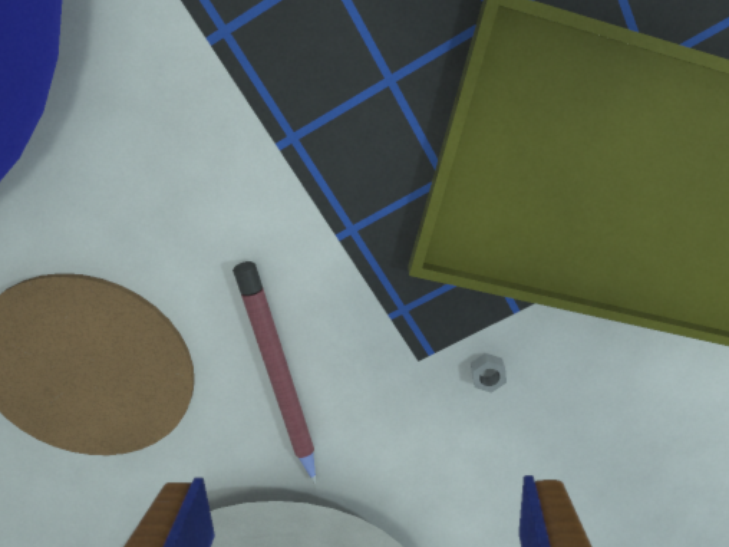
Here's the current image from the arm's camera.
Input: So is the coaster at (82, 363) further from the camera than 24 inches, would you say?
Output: No.
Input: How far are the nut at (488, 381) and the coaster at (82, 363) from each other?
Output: 7.7 inches.
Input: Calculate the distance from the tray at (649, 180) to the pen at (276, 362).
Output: 7.4 inches.
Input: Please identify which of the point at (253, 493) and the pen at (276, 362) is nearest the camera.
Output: The pen at (276, 362).
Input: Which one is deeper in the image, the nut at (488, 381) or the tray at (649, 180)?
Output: The nut.
